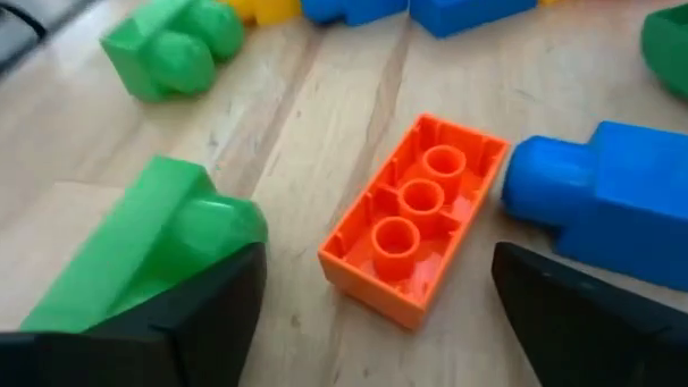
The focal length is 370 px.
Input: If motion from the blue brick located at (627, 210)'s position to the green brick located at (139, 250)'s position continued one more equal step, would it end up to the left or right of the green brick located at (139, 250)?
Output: left
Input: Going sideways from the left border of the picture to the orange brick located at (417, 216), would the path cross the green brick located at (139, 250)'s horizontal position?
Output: yes
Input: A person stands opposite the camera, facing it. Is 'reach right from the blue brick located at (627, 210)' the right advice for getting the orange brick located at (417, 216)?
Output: yes
